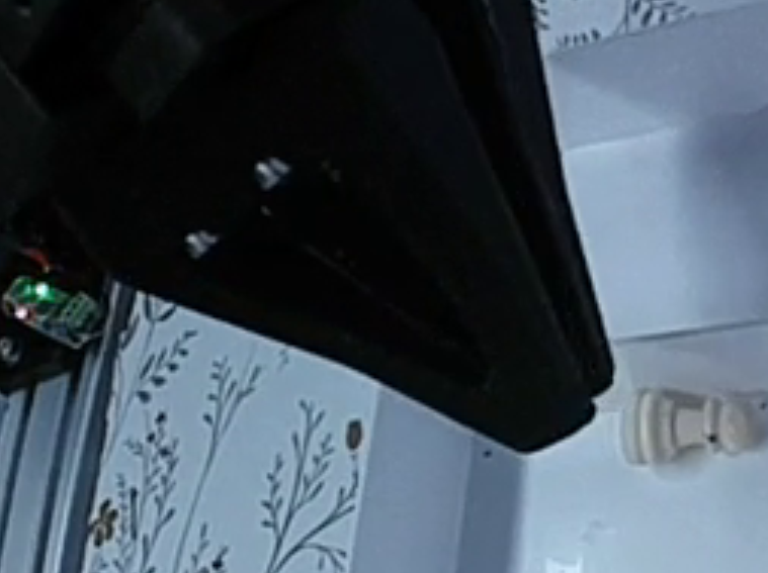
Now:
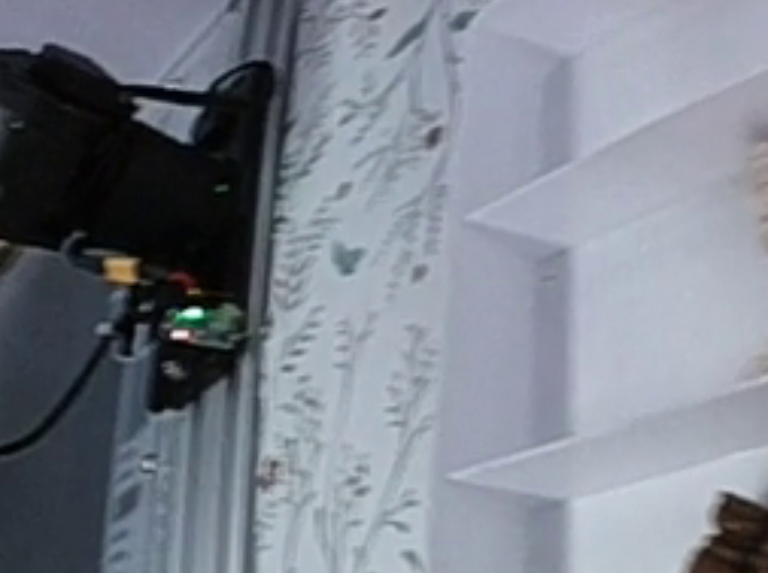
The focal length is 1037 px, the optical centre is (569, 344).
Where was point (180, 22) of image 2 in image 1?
out of view
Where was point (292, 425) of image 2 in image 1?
[140, 473]
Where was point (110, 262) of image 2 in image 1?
out of view
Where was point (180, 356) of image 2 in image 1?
[18, 336]
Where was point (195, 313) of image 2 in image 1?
[45, 292]
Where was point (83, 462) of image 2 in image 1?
out of view
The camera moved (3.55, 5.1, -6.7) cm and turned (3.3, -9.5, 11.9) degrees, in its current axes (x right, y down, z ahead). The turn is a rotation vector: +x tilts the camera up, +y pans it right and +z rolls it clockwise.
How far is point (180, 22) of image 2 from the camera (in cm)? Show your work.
Match in image 1: out of view, so can't triangulate
Estimated depth ~ 65.9 cm
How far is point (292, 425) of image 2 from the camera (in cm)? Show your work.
Match in image 1: (140, 473)
Lens distortion: too large to triangulate
Estimated depth ~ 39.3 cm
